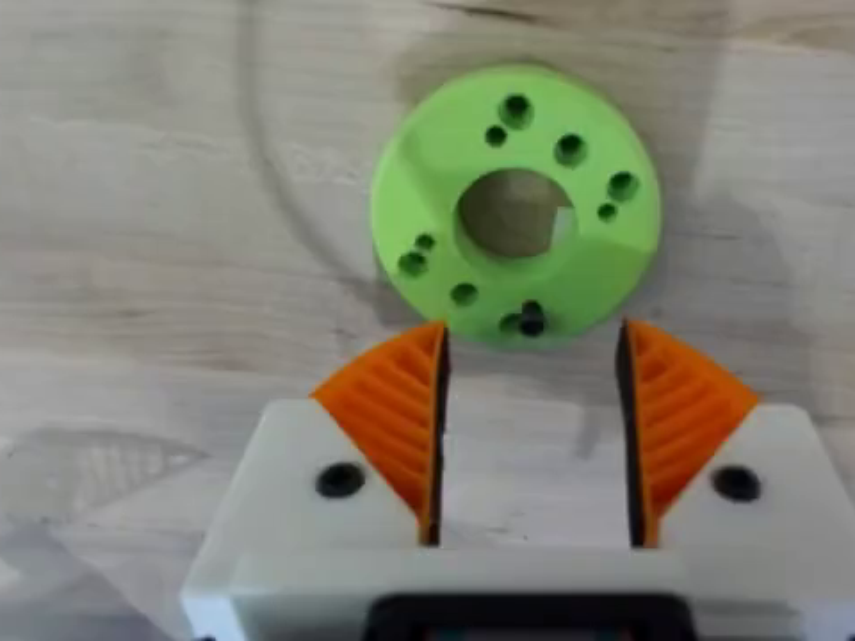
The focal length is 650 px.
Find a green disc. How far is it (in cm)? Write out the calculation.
Location: (512, 118)
Edges: (394, 138), (641, 277)
Span in pixels = sqrt((641 - 394)^2 + (277 - 138)^2) = 283 px
True span ≈ 8.6 cm
Distance from the camera = focal length * true span / span in pixels = 650 * 8.6 / 283 = 19.8 cm
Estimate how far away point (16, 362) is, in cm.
25.0
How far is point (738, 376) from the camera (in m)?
0.250
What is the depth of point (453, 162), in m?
0.190
